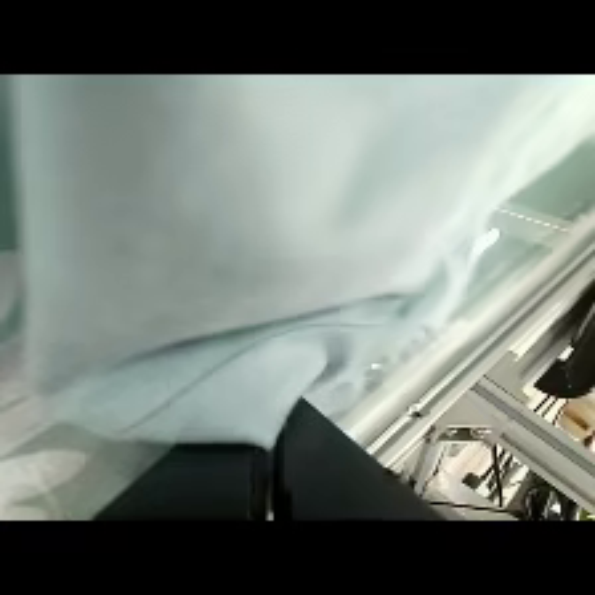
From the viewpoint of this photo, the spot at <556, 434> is 44.0 centimetres away.
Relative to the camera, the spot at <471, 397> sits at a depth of 46.5 centimetres.
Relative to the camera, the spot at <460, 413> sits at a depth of 46.5 centimetres.
